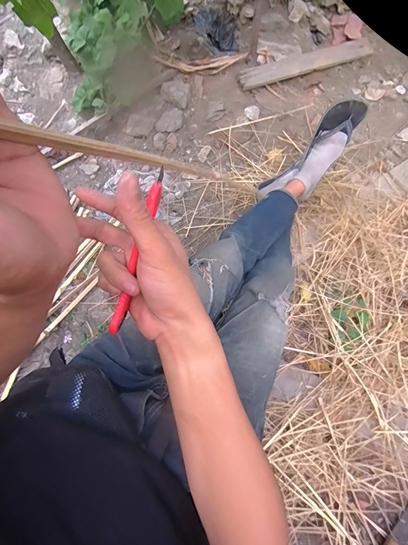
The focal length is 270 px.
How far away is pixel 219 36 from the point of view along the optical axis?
119.6 centimetres

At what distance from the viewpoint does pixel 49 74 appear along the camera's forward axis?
1.20 metres

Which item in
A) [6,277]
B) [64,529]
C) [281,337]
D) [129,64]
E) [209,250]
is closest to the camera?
[6,277]

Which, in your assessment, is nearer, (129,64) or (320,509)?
(320,509)

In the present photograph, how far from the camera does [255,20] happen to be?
1.00 meters

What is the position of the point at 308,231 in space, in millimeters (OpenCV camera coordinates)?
(361, -140, 932)

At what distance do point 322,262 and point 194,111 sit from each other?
0.79 meters

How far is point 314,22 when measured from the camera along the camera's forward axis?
1.17m

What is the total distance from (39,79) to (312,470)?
1.75m

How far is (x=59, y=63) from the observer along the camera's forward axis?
1.18 meters

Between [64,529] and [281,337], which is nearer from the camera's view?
[64,529]

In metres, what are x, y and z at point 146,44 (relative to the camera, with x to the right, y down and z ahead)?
(-0.234, -0.927, 1.099)

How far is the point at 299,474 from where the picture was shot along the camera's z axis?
0.63m

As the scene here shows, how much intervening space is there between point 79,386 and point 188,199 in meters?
0.79

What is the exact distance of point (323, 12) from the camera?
3.809 ft

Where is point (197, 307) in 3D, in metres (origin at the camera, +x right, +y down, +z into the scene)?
(-0.005, 0.030, 0.230)

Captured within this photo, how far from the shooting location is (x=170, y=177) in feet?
3.39

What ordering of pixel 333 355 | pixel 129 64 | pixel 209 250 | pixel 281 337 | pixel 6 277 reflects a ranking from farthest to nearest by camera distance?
pixel 129 64 > pixel 333 355 > pixel 209 250 > pixel 281 337 > pixel 6 277

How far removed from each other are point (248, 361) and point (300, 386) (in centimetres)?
31.7

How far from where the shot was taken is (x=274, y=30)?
1187mm

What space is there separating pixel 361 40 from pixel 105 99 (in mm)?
1097

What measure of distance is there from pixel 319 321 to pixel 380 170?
0.64m

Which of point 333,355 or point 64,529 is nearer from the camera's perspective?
point 64,529
